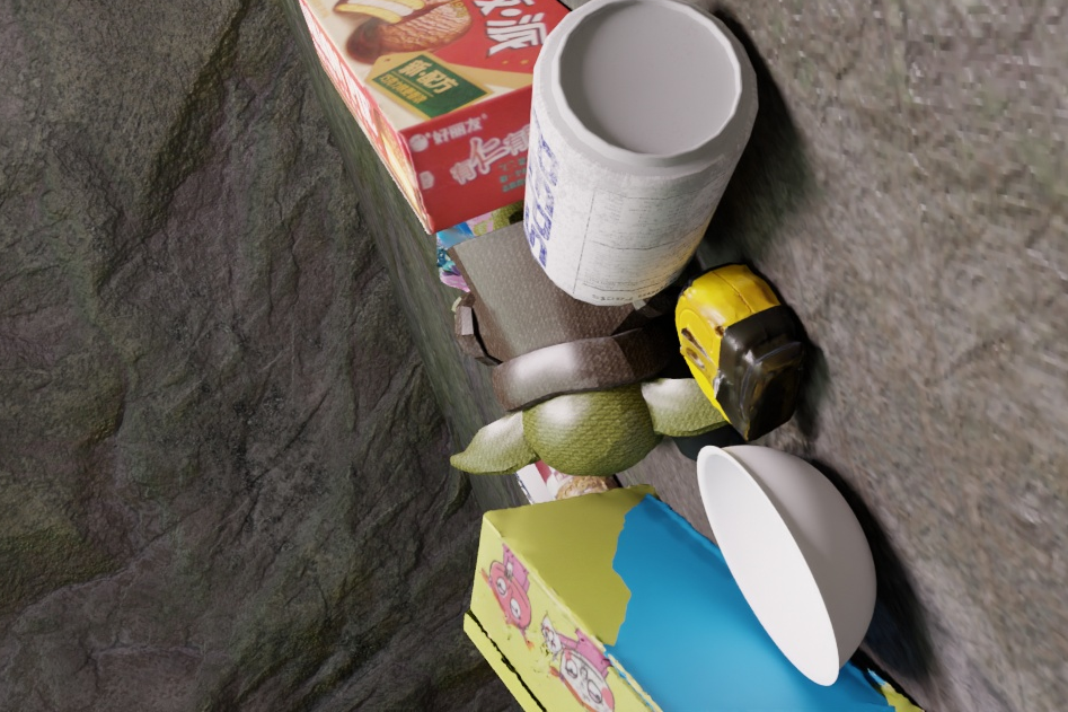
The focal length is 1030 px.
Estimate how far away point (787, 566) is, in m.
0.430
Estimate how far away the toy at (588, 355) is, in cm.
52.4
